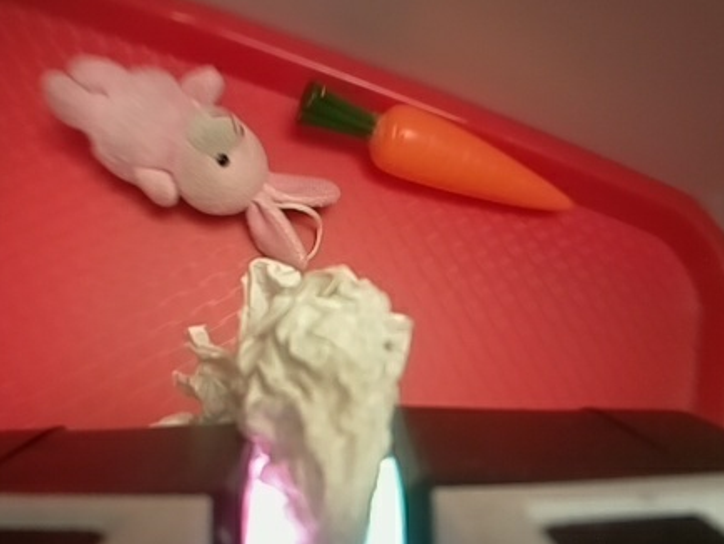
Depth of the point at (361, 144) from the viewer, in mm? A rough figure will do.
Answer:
263 millimetres
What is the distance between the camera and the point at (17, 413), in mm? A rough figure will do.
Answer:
201 millimetres
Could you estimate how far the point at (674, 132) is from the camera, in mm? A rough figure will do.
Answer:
251 millimetres
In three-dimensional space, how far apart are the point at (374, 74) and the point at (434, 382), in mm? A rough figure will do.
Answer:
142 millimetres
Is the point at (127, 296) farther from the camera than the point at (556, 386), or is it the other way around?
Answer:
the point at (556, 386)
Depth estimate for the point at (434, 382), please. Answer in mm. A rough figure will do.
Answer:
253 millimetres
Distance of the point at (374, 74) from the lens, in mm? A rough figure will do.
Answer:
247 millimetres
